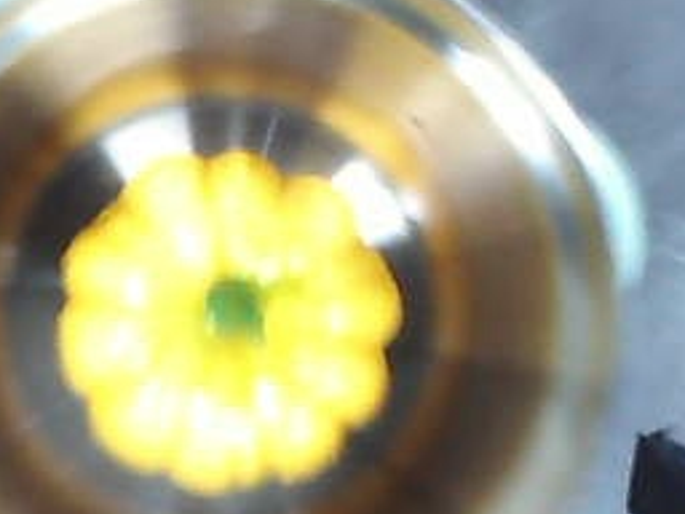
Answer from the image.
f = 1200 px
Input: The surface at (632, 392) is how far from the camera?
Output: 38.8 cm.
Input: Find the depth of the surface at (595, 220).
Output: 23.7 cm.
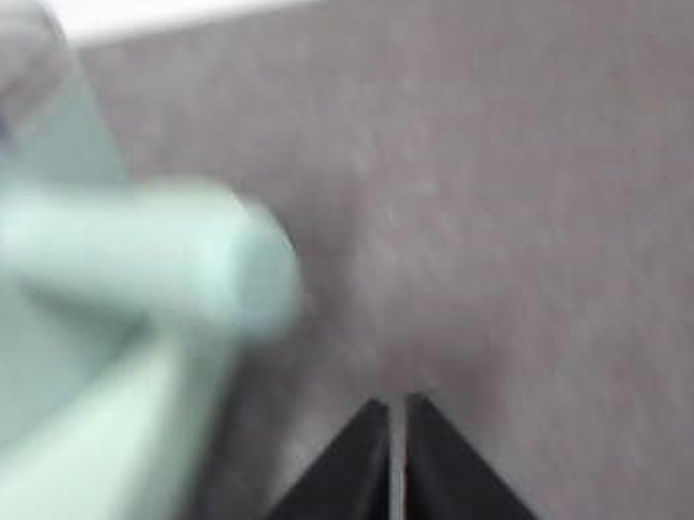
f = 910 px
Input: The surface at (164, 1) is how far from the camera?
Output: 75.3 cm.
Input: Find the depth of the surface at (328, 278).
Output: 40.2 cm.
